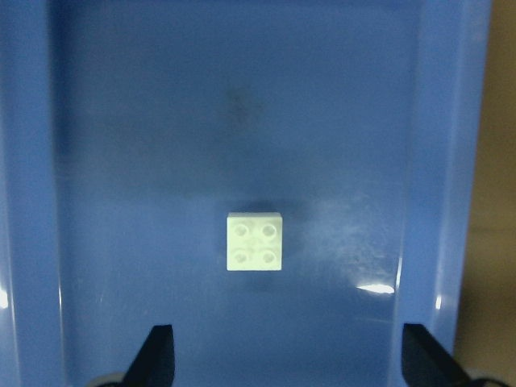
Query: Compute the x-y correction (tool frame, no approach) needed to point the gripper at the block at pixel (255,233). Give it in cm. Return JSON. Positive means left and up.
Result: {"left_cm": 1.6, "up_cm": 2.5}
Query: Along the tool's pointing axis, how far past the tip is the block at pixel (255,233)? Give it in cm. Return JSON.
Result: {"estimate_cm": 7.5}
